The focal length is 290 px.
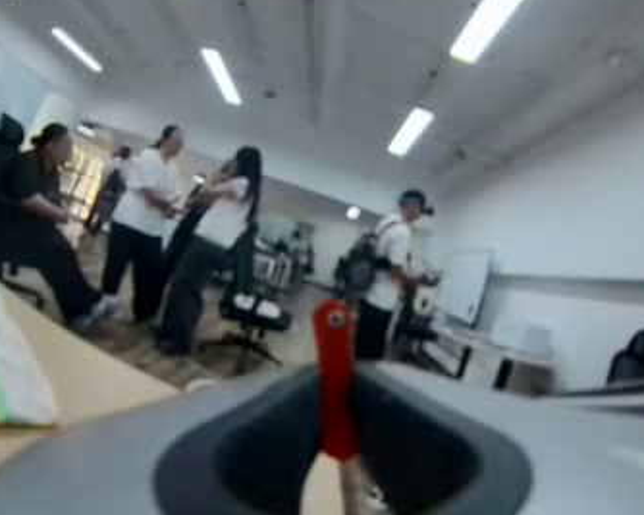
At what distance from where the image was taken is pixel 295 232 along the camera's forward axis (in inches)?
218.14

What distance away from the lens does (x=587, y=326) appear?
178.8cm

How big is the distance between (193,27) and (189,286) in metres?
3.929

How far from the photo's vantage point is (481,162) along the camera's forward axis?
397.5cm

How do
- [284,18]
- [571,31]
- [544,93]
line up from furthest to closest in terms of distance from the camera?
[284,18] → [544,93] → [571,31]

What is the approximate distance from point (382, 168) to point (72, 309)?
4803 millimetres

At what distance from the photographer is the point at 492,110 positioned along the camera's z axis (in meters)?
2.980

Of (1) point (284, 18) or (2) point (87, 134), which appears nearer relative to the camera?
(1) point (284, 18)

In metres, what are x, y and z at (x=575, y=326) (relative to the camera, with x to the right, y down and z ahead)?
(2.047, 0.623, 1.907)

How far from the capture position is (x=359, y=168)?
16.407ft

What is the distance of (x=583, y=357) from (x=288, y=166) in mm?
4799

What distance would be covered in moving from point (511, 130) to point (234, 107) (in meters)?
4.584

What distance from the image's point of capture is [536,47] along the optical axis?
1.842m

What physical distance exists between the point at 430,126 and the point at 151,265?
391.2cm

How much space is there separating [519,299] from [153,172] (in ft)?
11.752

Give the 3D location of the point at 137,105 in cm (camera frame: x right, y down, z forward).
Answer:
(-364.0, -288.3, 468.2)

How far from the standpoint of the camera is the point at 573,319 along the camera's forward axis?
76.62 inches

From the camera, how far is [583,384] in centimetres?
166.3

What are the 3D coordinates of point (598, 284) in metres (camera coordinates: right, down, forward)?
(2.157, 0.274, 1.762)

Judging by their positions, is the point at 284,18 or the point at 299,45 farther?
the point at 299,45

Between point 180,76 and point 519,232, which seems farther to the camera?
point 180,76

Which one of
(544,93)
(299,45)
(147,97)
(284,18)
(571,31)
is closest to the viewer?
(571,31)

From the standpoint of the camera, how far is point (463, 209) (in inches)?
173.06
